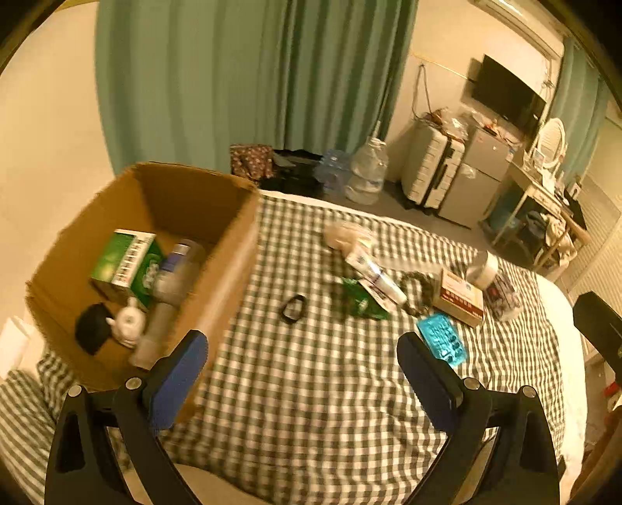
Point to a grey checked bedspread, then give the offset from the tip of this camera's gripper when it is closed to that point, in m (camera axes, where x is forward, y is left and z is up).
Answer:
(311, 408), offset (0.115, -0.012, -0.132)

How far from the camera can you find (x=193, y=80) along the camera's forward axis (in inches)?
24.61

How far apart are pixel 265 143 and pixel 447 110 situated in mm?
1414

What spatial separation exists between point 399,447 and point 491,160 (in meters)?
1.736

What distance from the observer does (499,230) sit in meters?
1.451

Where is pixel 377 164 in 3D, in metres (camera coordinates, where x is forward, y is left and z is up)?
(1.306, -0.460, 0.611)

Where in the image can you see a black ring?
[293, 309]

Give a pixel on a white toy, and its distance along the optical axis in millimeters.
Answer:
(128,322), 229 millimeters

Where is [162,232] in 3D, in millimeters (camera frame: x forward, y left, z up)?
(366, 242, 58)

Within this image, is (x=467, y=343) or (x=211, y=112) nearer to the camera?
(x=467, y=343)

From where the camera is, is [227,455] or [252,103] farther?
[252,103]

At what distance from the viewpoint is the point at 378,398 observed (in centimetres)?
25.7

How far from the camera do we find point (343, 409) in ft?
0.807

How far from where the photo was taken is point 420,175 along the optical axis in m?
1.377

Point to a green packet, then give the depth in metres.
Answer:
(361, 305), 0.317 metres

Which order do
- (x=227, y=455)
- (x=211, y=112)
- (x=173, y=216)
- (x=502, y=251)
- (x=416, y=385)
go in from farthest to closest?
(x=502, y=251), (x=211, y=112), (x=173, y=216), (x=227, y=455), (x=416, y=385)

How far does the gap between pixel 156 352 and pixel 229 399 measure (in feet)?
0.335

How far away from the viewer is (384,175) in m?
1.379

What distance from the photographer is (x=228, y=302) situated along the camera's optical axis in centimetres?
25.3

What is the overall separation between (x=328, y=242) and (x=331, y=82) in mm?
1679

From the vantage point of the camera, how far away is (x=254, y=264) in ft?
1.154

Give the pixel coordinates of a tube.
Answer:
(377, 274)

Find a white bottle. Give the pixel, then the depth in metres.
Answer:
[484,268], 0.337 metres
